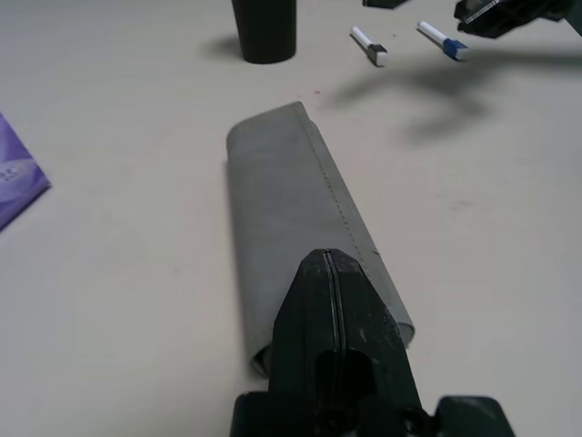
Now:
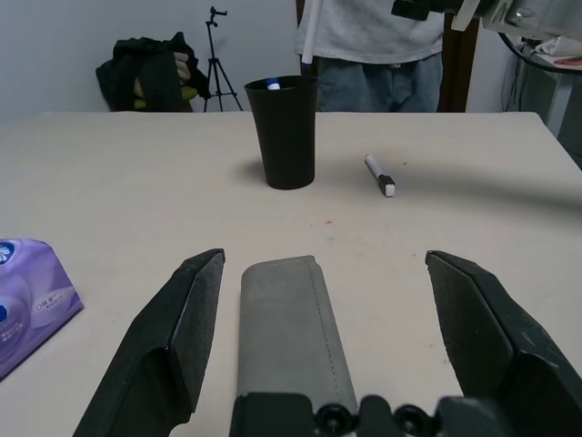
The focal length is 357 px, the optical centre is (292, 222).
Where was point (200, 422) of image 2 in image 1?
[199, 278]
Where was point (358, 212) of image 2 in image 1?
[348, 82]
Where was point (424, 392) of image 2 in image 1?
[430, 237]
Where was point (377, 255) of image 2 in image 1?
[372, 120]
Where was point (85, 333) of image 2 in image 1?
[58, 209]
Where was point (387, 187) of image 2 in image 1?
[379, 54]
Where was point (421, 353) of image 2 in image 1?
[425, 204]
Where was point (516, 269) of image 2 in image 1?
[517, 127]
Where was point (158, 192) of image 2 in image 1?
[119, 72]
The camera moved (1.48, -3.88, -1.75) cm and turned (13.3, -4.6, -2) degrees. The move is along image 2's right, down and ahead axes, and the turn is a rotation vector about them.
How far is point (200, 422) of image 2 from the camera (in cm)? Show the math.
In image 1: (199, 278)
Lens distortion: small
With the camera's turn undone = (199, 278) rotated by (-13.3, 4.6, 2) degrees = (221, 363)
Parallax in y = 363 - 422 = -59 px
Pixels from centre = 363 - 222 = 141 px
Depth = (focal length * move down - pixels from centre * move ahead) / parallax = (357 * (-3.88) - 141 * (-1.75)) / (-59) = (-1385.16 - (-246.75)) / (-59) = -1138.41 / (-59) = 19.3 cm
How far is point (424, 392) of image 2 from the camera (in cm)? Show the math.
In image 1: (430, 237)
Lens distortion: small
With the camera's turn undone = (430, 237) rotated by (-13.3, 4.6, 2) degrees = (468, 330)
Parallax in y = 330 - 392 = -62 px
Pixels from centre = 330 - 222 = 108 px
Depth = (focal length * move down - pixels from centre * move ahead) / parallax = (357 * (-3.88) - 108 * (-1.75)) / (-62) = (-1385.16 - (-189)) / (-62) = -1196.16 / (-62) = 19.3 cm
